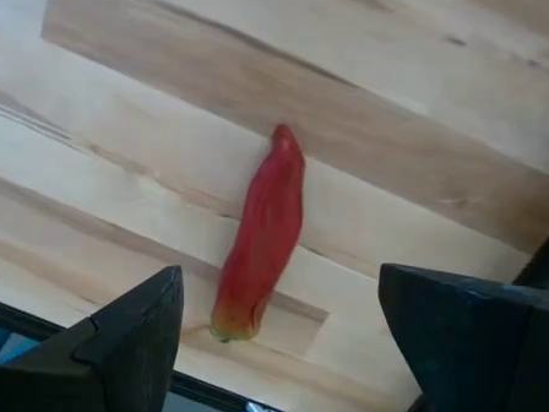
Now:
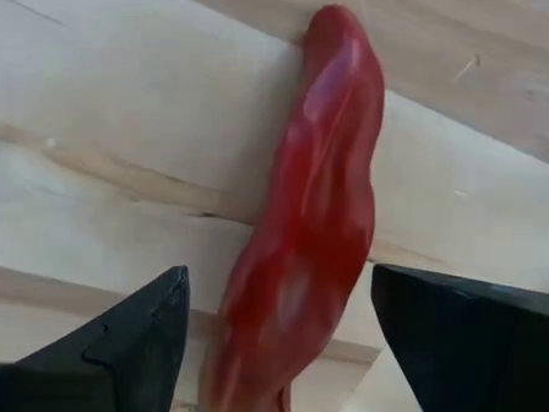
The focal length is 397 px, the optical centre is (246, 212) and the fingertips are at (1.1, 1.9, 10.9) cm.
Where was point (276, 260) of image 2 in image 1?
[247, 243]
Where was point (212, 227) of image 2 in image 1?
[228, 222]
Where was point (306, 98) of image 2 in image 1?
[265, 165]
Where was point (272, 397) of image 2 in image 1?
[247, 310]
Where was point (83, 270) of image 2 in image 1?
[165, 237]
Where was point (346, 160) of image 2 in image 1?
[282, 196]
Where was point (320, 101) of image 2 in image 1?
[270, 167]
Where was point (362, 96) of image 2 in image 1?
[290, 166]
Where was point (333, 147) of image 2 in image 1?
[276, 188]
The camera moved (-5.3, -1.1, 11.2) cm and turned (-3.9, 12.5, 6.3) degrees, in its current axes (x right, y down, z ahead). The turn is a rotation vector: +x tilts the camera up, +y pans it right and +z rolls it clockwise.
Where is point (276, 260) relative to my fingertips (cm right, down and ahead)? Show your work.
Match in image 1: (247, 243)
Lens distortion: small
With the camera's turn undone = (247, 243) rotated by (3.9, -12.5, -6.3) degrees = (161, 221)
Parallax in x = 161 - 276 = -115 px
Pixels from centre = 161 - 246 = -85 px
Depth = (focal length · move right - pixels from centre · move ahead) / parallax = (397 · (-5.3) - (-85) · 11.2) / (-115) = (-2104.1 - (-952)) / (-115) = -1152.1 / (-115) = 10.0 cm
Right of the camera = (x - centre x) · depth / focal length = (276 - 246) · 10.0 / 397 = 0.8 cm
Down from the camera = (y - centre y) · depth / focal length = (260 - 212) · 10.0 / 397 = 1.2 cm
Offset = (right, down, depth) - fingertips = (0.8, 1.2, 10.0) - (1.1, 1.9, 10.9) = (-0.3, -0.7, -0.9) cm
Between the fingers? yes
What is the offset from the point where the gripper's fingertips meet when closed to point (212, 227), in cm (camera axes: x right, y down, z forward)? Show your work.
Match in image 1: (228, 222)
Lens distortion: small
With the camera's turn undone = (228, 222) rotated by (3.9, -12.5, -6.3) degrees = (139, 202)
Parallax in x = 139 - 212 = -73 px
Pixels from centre = 139 - 246 = -107 px
Depth = (focal length · move right - pixels from centre · move ahead) / parallax = (397 · (-5.3) - (-107) · 11.2) / (-73) = (-2104.1 - (-1198.4)) / (-73) = -905.7 / (-73) = 12.4 cm
Right of the camera = (x - centre x) · depth / focal length = (212 - 246) · 12.4 / 397 = -1.1 cm
Down from the camera = (y - centre y) · depth / focal length = (227 - 212) · 12.4 / 397 = 0.5 cm
Offset = (right, down, depth) - fingertips = (-1.1, 0.5, 12.4) - (1.1, 1.9, 10.9) = (-2.2, -1.4, 1.5) cm
Between the fingers? no
